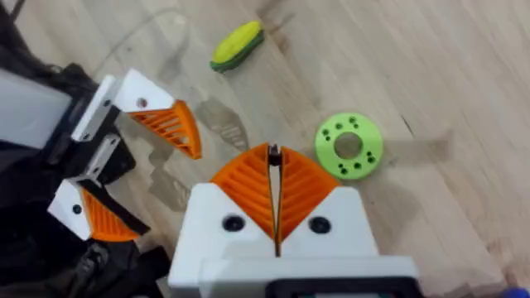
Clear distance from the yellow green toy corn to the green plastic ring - 14.5 cm
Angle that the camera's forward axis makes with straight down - 12°
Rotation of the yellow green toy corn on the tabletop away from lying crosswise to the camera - 44°
